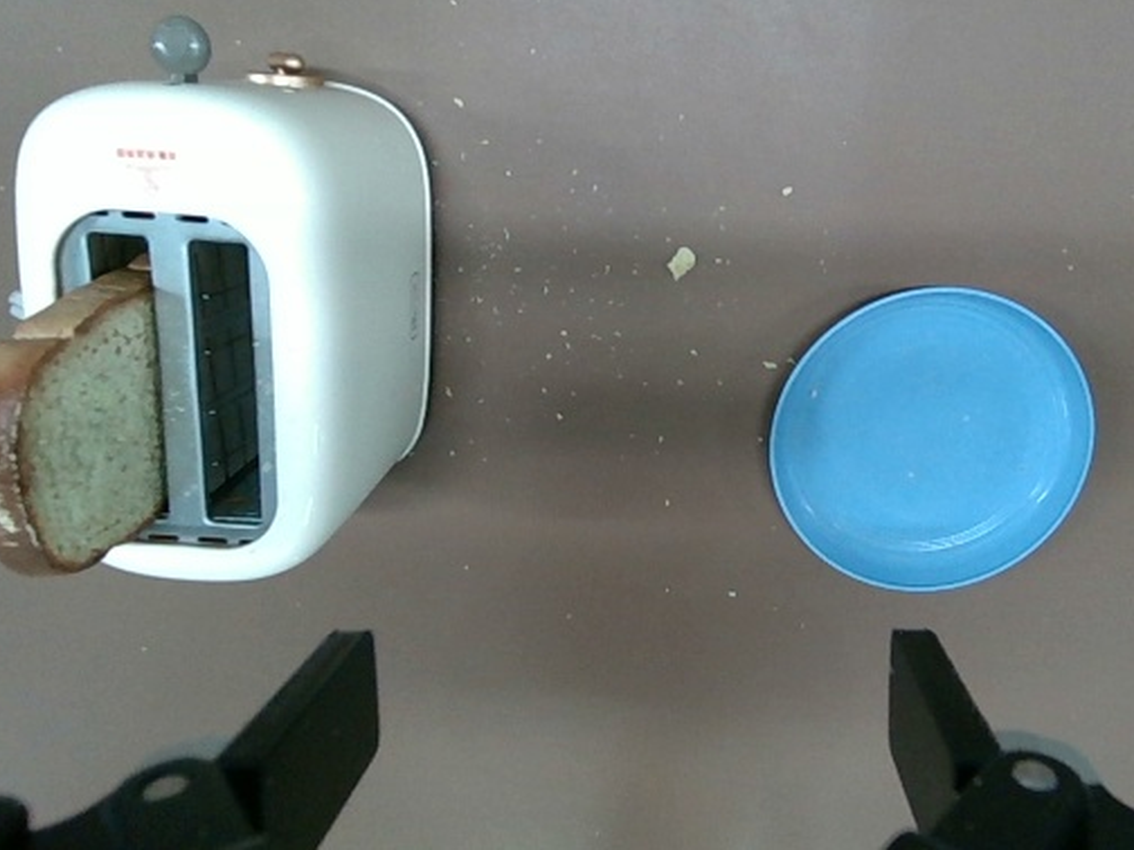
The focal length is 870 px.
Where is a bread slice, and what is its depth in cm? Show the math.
Location: (61, 399)
Edge pixels: (53, 305), (70, 572)
Span in pixels = sqrt((70 - 53)^2 + (572 - 305)^2) = 268 px
Actual span ≈ 10.3 cm
Depth = focal length * actual span / span in pixels = 870 * 10.3 / 268 = 33.4 cm
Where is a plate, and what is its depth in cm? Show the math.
Location: (932, 444)
Edge pixels: (770, 439), (1092, 439)
Span in pixels = 1092 - 770 = 322 px
Actual span ≈ 19.7 cm
Depth = focal length * actual span / span in pixels = 870 * 19.7 / 322 = 53.2 cm
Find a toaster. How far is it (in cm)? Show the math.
Location: (271, 192)
Edge pixels: (223, 82), (223, 579)
Span in pixels = 579 - 82 = 497 px
Actual span ≈ 21.8 cm
Depth = focal length * actual span / span in pixels = 870 * 21.8 / 497 = 38.2 cm
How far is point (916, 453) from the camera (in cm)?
54.8
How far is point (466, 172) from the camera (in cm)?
50.5
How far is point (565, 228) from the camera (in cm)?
51.4
